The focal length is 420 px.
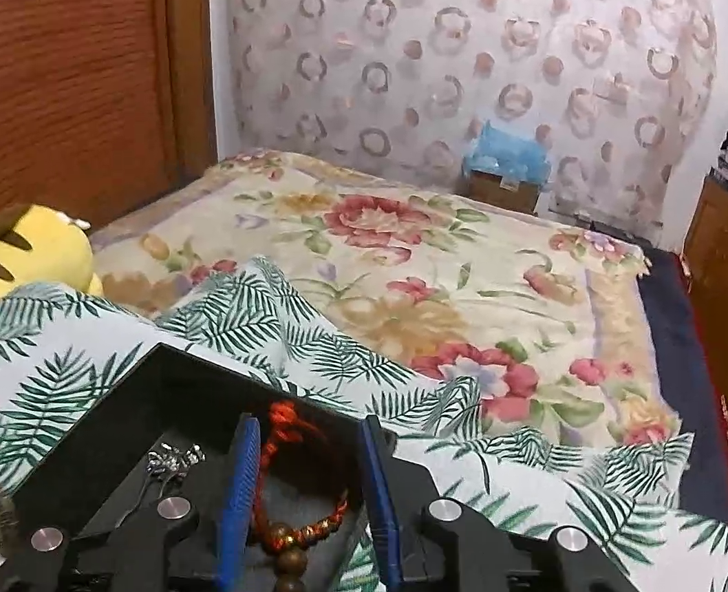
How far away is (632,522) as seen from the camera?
0.591 feet

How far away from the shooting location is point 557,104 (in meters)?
1.587

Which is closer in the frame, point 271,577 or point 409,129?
point 271,577

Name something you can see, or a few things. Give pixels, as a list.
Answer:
- red cord bracelet [291,480]

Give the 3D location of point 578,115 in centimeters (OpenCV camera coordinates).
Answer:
(95.6, -78.9, 157.1)

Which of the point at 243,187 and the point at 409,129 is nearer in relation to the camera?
the point at 243,187

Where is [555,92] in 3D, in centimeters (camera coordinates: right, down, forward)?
(85.4, -88.3, 156.1)

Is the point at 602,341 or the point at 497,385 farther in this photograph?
the point at 602,341

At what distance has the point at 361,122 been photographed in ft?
6.271

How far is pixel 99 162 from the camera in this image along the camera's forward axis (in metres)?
0.903

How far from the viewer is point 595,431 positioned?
0.566m

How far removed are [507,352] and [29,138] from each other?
1.075m

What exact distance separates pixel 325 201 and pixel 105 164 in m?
0.614

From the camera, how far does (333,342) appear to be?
26.49 inches

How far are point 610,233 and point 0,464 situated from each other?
6.714 feet

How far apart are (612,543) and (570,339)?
2.114 feet

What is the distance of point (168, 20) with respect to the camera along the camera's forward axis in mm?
947

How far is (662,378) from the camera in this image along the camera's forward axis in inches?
27.03
